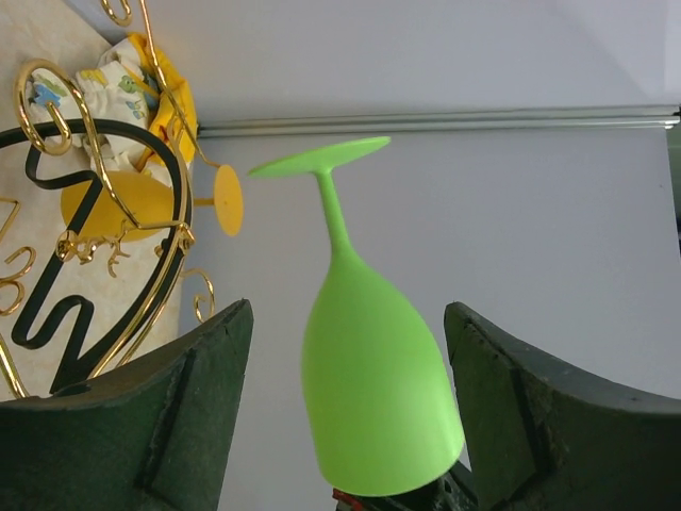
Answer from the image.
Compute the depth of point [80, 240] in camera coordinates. 29.4 cm
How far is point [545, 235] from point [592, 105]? 26.4 cm
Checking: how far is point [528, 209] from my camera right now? 80.7 cm
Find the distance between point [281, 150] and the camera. 89.8 cm
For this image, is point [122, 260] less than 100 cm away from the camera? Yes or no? yes
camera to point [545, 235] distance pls 79.4 cm
